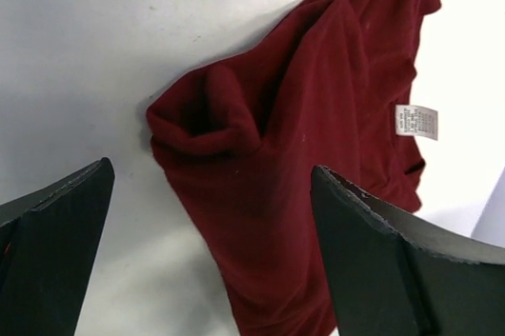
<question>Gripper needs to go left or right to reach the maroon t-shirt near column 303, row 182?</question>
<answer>right</answer>
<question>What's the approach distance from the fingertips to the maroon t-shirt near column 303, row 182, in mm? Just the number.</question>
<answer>18</answer>
